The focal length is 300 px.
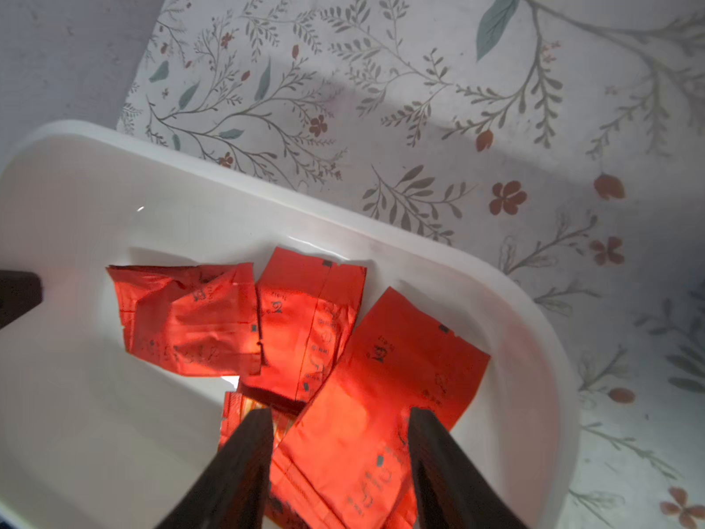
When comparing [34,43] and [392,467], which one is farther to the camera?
[34,43]

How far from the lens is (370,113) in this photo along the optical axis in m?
0.19

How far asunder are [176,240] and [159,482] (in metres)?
0.13

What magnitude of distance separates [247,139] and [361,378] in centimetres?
19.6

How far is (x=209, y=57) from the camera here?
265 millimetres

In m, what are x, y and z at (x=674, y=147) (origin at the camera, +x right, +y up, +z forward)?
(0.133, 0.045, 0.127)

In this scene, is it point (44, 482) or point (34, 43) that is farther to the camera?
point (34, 43)

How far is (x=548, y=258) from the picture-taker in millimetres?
143

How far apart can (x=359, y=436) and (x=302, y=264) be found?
0.08 m

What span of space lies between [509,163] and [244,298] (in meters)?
0.15

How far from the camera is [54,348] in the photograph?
0.17m

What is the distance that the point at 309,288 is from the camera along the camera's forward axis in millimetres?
148

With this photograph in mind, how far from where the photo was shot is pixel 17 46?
0.31 m

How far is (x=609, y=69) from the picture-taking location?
0.455ft

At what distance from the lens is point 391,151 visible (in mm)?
181

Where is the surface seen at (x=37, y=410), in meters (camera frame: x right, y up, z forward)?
(-0.173, -0.074, 0.154)
